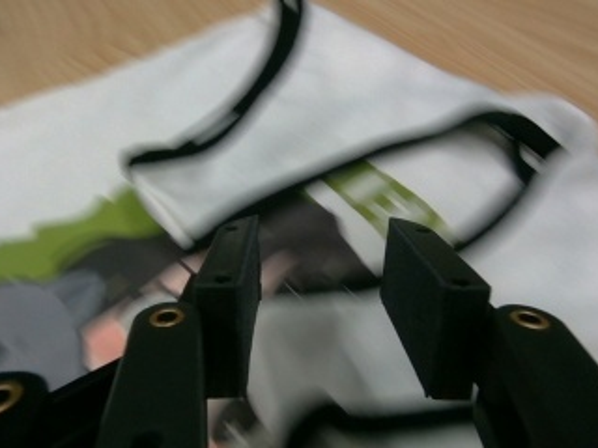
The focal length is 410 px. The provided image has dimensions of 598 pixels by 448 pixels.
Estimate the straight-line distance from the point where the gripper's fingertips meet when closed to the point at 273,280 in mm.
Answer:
42

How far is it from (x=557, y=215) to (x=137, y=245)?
6.66 inches

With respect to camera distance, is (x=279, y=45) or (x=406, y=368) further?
(x=279, y=45)

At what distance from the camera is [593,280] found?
15.1 centimetres

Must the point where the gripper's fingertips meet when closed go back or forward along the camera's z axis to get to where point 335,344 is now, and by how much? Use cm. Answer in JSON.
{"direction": "forward", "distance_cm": 2.4}

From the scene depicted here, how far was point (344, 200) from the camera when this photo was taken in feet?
0.556

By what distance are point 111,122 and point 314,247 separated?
124 millimetres

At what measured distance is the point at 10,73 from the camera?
229 millimetres

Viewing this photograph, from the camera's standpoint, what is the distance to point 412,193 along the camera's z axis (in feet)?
0.559

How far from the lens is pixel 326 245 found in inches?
6.21

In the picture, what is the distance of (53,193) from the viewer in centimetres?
17.3

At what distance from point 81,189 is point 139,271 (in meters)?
0.054

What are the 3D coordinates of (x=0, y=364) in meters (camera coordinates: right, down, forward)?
(-0.100, 0.047, 0.131)

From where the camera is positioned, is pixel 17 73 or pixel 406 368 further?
pixel 17 73

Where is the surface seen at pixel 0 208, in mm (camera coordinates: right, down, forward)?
(-128, -7, 169)

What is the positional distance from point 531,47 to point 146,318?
0.266m

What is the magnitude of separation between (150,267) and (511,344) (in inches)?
4.98

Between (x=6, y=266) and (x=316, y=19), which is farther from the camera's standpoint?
(x=316, y=19)

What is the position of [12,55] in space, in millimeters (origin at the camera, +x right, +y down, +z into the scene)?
(-176, -104, 240)

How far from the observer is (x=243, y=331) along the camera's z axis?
0.076m

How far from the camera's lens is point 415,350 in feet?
0.274

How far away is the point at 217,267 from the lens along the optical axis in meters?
0.079

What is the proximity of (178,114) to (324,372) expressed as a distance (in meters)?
0.143

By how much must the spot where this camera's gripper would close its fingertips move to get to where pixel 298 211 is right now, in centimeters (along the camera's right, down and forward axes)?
(-0.5, -1.4, 5.5)

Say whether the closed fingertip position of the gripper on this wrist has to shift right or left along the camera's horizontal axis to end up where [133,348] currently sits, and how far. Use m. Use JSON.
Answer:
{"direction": "left", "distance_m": 0.030}

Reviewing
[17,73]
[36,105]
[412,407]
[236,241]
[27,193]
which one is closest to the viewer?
[236,241]

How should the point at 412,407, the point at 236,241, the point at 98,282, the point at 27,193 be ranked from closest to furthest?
the point at 236,241
the point at 412,407
the point at 98,282
the point at 27,193
